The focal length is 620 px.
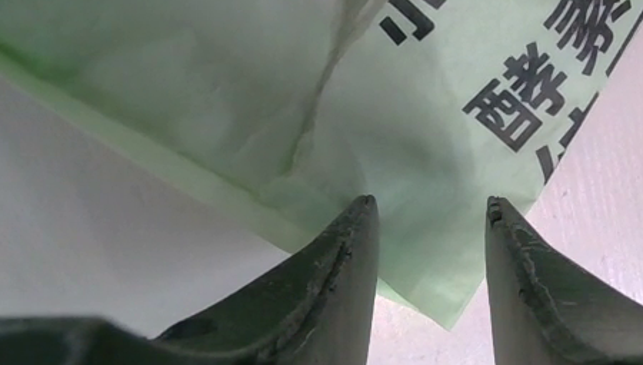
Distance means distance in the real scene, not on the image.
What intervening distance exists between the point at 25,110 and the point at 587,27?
12.6 cm

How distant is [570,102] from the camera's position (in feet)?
0.49

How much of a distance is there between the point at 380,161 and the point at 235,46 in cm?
4.1

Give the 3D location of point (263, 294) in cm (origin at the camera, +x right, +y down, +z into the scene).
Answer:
(-0.8, 1.6, 9.2)

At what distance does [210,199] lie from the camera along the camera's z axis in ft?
0.46

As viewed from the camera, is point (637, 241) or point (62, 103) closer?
point (62, 103)

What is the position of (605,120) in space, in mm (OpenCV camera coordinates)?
(81, -17, 165)

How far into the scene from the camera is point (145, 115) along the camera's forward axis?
13.0 cm

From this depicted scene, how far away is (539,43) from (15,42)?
110 mm

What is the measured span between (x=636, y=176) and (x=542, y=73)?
5.7cm

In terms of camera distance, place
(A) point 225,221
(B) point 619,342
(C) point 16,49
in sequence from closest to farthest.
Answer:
(B) point 619,342, (C) point 16,49, (A) point 225,221

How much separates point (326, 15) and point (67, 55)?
0.05 metres

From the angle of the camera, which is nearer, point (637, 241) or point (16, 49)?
point (16, 49)

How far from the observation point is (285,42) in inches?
5.16

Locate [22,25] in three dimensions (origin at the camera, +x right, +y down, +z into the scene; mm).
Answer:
(-54, -29, 122)

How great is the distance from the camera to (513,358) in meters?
0.09

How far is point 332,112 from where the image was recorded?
0.14 meters

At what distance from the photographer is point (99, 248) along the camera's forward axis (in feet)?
0.46

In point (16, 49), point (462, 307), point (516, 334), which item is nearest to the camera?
point (516, 334)

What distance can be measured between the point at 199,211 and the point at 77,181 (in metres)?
0.03

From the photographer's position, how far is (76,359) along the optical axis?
36mm

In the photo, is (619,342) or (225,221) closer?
(619,342)

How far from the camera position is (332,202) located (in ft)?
0.47
